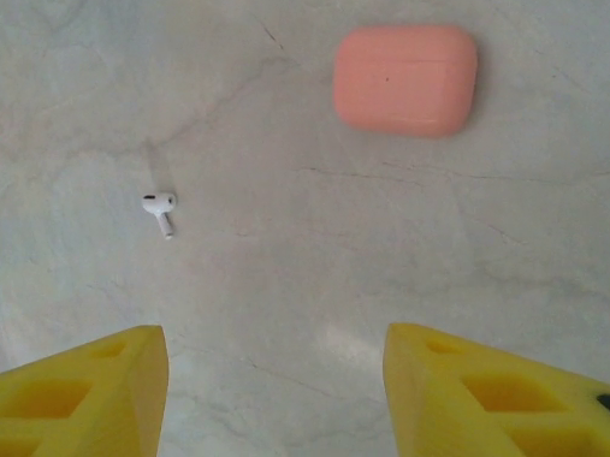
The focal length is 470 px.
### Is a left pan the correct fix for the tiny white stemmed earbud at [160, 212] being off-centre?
yes

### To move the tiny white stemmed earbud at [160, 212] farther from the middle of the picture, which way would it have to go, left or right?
left

